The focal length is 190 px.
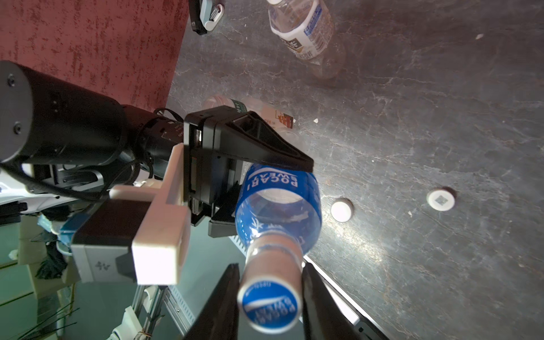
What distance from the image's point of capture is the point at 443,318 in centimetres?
29.7

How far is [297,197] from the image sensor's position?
128mm

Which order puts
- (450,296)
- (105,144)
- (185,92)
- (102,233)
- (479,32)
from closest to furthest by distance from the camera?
(102,233)
(105,144)
(479,32)
(450,296)
(185,92)

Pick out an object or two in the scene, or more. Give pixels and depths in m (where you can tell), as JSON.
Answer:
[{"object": "blue-and-white cap", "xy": [269, 306], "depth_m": 0.078}, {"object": "white-labelled bottle", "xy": [306, 29], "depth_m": 0.222}, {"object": "green neck band", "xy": [244, 107]}]

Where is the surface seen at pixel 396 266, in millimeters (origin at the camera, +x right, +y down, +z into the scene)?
(219, 160, 326)

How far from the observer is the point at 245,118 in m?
0.17

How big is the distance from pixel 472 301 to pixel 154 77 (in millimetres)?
904

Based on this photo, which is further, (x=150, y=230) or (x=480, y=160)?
(x=480, y=160)

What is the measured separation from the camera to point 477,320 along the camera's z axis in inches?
10.87

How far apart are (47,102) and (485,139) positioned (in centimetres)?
45.4

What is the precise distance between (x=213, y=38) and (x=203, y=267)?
634 mm

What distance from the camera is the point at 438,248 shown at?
29.5 cm

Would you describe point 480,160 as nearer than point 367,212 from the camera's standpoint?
Yes

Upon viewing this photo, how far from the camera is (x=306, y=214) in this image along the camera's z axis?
0.13m

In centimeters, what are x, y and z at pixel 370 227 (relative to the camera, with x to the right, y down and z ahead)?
(18.4, 10.3, 34.4)

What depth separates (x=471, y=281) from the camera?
27.7 centimetres

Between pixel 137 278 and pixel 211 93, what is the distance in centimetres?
51.6

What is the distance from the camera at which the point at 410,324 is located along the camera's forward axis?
1.051 feet
